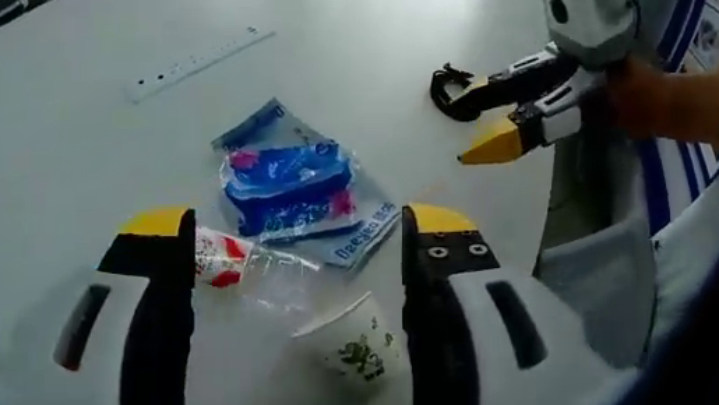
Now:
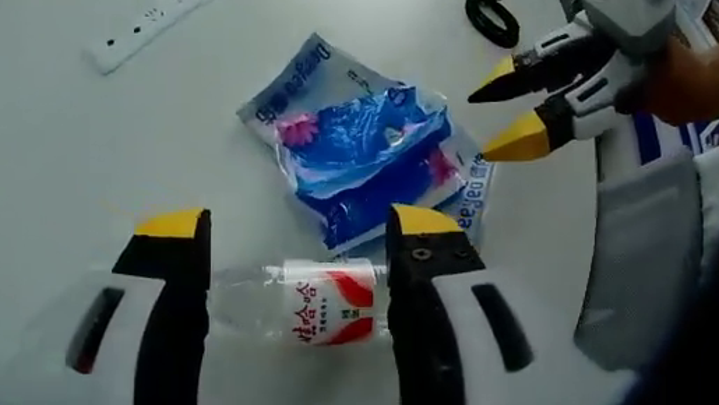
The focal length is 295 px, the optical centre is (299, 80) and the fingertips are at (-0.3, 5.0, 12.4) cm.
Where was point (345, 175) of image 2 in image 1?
[261, 189]
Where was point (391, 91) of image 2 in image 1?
[319, 145]
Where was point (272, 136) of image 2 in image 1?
[225, 159]
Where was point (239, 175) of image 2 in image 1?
[201, 181]
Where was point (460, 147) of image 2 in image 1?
[364, 193]
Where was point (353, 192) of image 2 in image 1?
[263, 201]
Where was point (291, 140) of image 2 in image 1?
[237, 164]
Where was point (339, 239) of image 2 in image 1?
[249, 231]
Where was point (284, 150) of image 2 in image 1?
[229, 168]
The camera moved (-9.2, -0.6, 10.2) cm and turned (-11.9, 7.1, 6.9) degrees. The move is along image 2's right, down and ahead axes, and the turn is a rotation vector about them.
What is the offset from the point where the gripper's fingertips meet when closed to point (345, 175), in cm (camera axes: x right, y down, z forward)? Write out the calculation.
Match in image 1: (261, 189)
Lens distortion: small
Without the rotation = (261, 189) rotated by (11.9, -7.1, -6.9) degrees = (236, 131)
Disparity in x = 236 - 345 = -109 px
Pixels from centre = 236 - 299 = -63 px
Depth = (focal length · move right - pixels from centre · move ahead) / disparity = (295 · (-9.2) - (-63) · 10.2) / (-109) = (-2714 - (-642.6)) / (-109) = -2071.4 / (-109) = 19.0 cm
Right of the camera ≈ 3.1 cm
Down from the camera ≈ 6.4 cm
Offset = (right, down, depth) - fingertips = (3.1, 6.4, 19.0) - (-0.3, 5.0, 12.4) = (3.4, 1.4, 6.6) cm
Would closing now pinch that exact spot? no
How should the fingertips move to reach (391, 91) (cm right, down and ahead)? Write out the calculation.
Match in image 1: (319, 145)
Lens distortion: small
Without the rotation = (319, 145) rotated by (11.9, -7.1, -6.9) degrees = (286, 82)
Disparity in x = 286 - 391 = -105 px
Pixels from centre = 286 - 299 = -13 px
Depth = (focal length · move right - pixels from centre · move ahead) / disparity = (295 · (-9.2) - (-13) · 10.2) / (-105) = (-2714 - (-132.6)) / (-105) = -2581.4 / (-105) = 24.6 cm
Right of the camera ≈ 8.0 cm
Down from the camera ≈ 1.0 cm
Offset = (right, down, depth) - fingertips = (8.0, 1.0, 24.6) - (-0.3, 5.0, 12.4) = (8.3, -4.0, 12.2) cm
Would closing now pinch that exact spot? no
